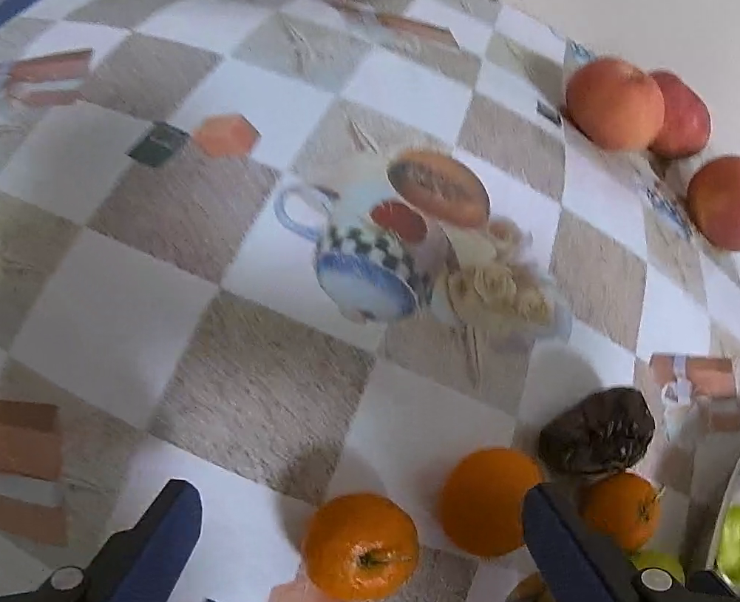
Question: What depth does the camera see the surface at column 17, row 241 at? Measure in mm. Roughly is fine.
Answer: 150 millimetres

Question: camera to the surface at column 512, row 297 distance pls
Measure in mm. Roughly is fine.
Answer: 204 millimetres

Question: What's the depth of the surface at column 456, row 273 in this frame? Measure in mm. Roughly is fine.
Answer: 200 millimetres

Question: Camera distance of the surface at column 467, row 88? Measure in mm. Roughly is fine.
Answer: 258 millimetres

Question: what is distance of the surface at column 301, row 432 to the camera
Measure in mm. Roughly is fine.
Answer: 154 millimetres

